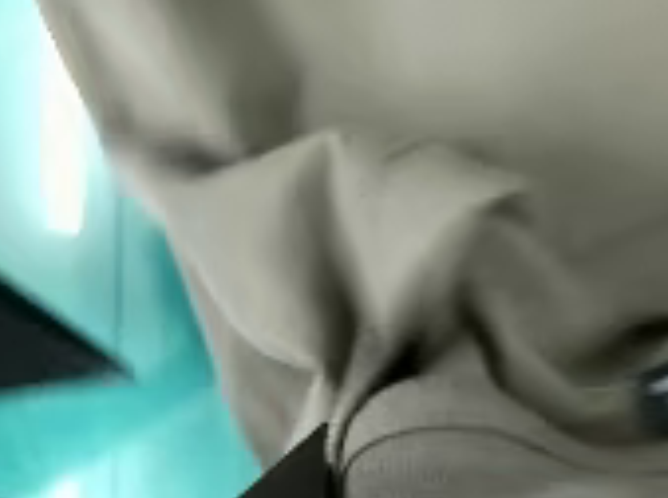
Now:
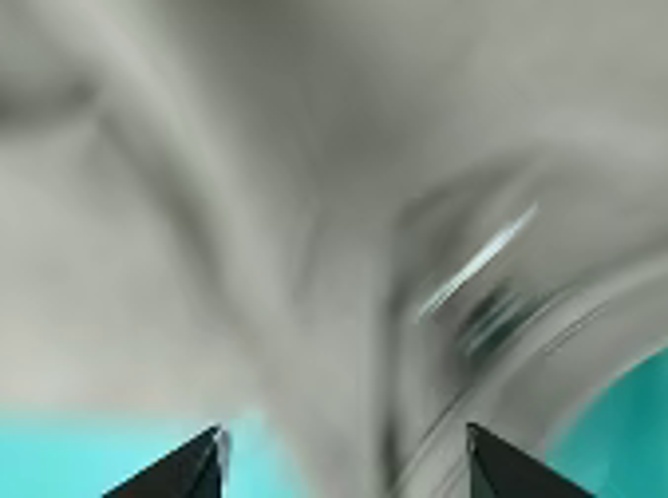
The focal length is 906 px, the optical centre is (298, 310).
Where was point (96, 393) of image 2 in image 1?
out of view
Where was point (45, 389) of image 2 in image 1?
out of view
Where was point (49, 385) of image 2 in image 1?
out of view
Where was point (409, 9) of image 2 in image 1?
out of view
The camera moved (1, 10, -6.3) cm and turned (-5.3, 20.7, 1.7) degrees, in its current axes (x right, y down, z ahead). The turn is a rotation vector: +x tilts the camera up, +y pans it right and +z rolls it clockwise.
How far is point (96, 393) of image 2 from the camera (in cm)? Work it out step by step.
In image 1: out of view, so can't triangulate
Depth by eye ≈ 35.6 cm
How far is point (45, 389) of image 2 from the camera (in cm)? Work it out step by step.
In image 1: out of view, so can't triangulate
Depth by eye ≈ 36.2 cm
